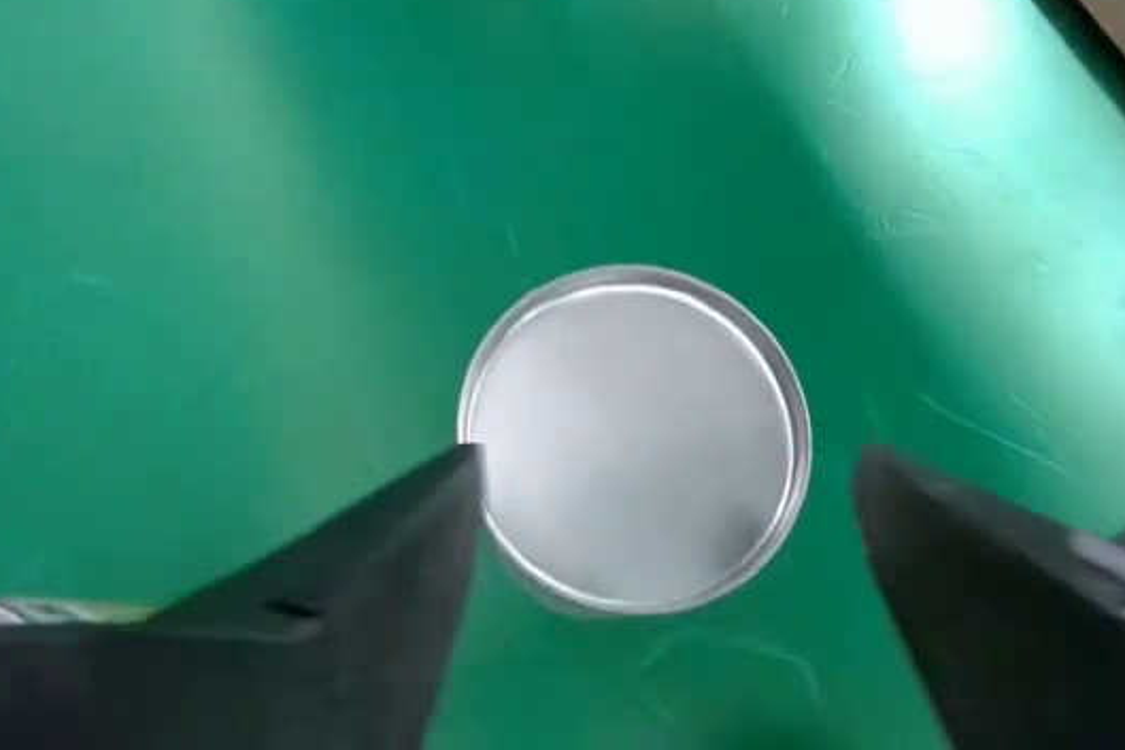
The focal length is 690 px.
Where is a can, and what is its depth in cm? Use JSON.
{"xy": [634, 419], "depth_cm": 13.1}
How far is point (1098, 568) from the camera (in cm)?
6.6
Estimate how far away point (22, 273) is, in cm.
23.3
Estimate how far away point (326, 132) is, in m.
0.267
